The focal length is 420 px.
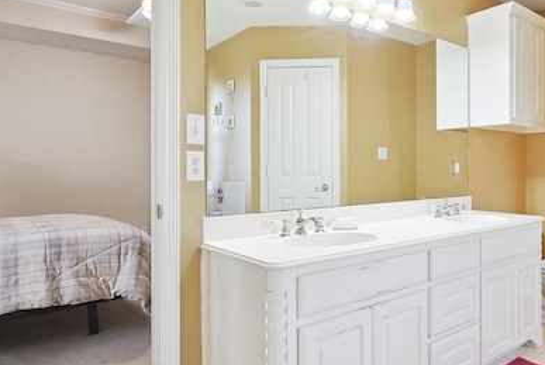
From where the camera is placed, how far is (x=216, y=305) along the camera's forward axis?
69.3 inches

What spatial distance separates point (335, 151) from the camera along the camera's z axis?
229cm

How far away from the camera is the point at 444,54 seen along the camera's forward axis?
9.07ft

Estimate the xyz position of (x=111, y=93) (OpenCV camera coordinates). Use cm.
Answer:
(-168, -96, 481)

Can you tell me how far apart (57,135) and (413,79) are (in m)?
3.60

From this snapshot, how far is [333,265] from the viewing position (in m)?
1.49

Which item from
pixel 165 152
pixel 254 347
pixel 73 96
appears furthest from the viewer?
pixel 73 96

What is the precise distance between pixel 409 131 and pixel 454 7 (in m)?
1.05

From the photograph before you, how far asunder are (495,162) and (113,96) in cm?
392

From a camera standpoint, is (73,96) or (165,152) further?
(73,96)

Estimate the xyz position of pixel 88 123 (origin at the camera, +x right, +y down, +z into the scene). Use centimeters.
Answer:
(-187, -62, 470)

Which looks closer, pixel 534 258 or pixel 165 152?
pixel 165 152

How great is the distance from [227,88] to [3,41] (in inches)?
131

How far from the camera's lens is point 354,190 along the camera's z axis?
2348 millimetres

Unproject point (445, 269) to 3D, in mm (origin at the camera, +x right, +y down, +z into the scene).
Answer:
(810, 406, 1866)

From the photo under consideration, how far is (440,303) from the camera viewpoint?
72.5 inches

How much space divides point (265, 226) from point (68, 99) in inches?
134

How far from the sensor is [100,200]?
4.81m

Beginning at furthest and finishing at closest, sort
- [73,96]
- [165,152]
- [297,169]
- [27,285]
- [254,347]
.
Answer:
[73,96] → [27,285] → [297,169] → [165,152] → [254,347]

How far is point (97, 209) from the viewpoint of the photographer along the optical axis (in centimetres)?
481

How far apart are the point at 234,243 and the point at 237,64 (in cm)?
83

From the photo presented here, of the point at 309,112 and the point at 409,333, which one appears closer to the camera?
the point at 409,333

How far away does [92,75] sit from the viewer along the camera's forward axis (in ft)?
15.4
